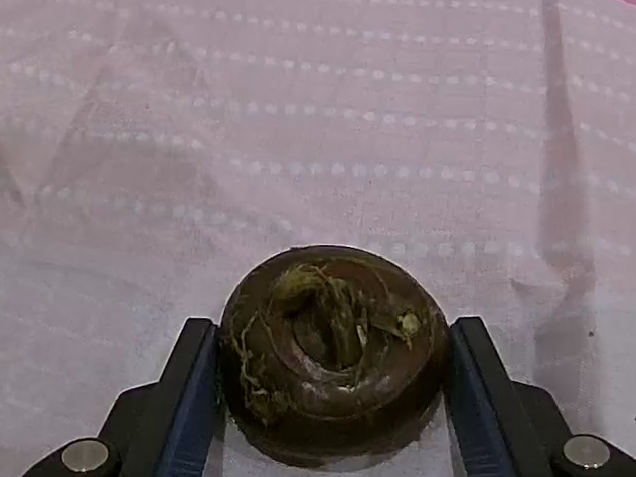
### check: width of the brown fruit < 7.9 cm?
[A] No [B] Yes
B

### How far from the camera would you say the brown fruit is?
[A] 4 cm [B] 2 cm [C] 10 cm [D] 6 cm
C

